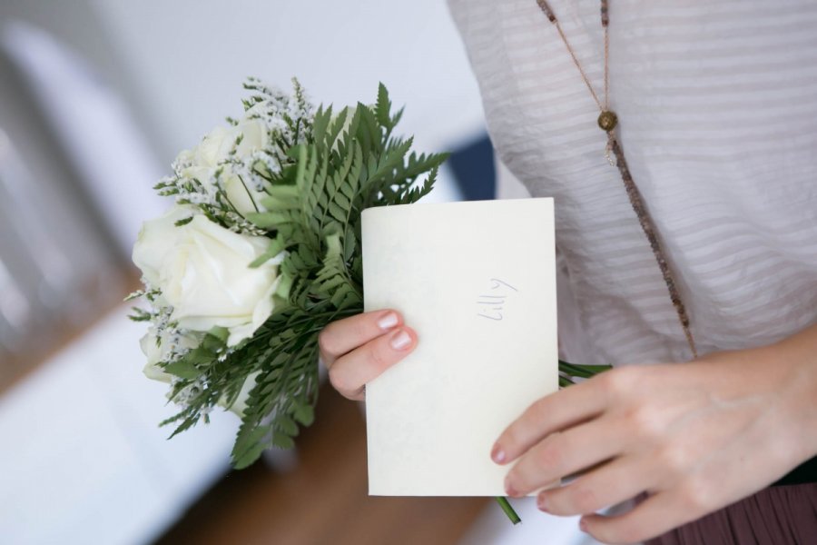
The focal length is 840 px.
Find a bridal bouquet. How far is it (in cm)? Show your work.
Location: (269, 257)
Edges: (171, 435), (381, 86)
Size in pixels = √((381 − 171)² + (435 − 86)²) = 407 px
Real size ≈ 23.3 cm
Depth = focal length × real size / size in pixels = 840 × 23.3 / 407 = 48.1 cm
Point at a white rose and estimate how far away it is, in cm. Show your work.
Location: (207, 273)
Edges: (142, 228), (269, 315)
Size in pixels = √((269 − 142)² + (315 − 228)²) = 154 px
Real size ≈ 8.2 cm
Depth = focal length × real size / size in pixels = 840 × 8.2 / 154 = 44.7 cm
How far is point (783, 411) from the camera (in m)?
0.46
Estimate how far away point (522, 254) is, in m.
0.48
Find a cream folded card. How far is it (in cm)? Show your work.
Location: (460, 338)
Edges: (433, 493), (479, 202)
Size in pixels = √((479 − 433)² + (493 − 202)²) = 295 px
Real size ≈ 16.9 cm
Depth = focal length × real size / size in pixels = 840 × 16.9 / 295 = 48.1 cm
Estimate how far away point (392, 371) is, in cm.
49.6
